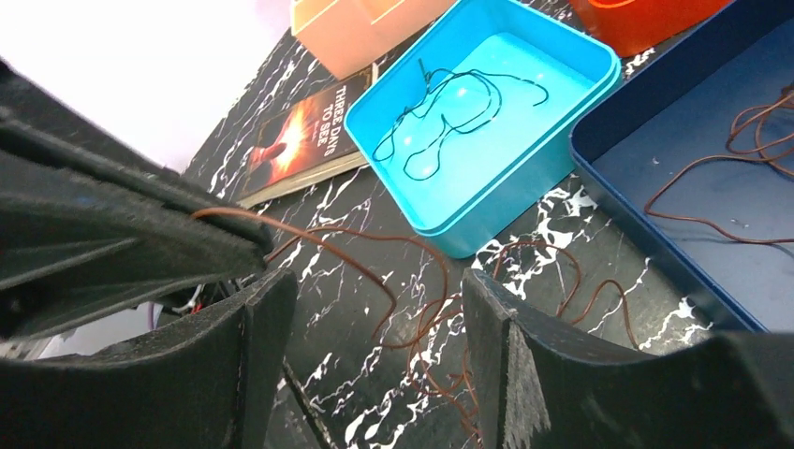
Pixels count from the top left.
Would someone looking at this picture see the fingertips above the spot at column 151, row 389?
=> yes
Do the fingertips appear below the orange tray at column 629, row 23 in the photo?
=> yes
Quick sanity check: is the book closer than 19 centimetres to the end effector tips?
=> no
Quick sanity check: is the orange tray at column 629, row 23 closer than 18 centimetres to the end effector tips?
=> no
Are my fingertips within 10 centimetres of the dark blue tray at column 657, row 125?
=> no
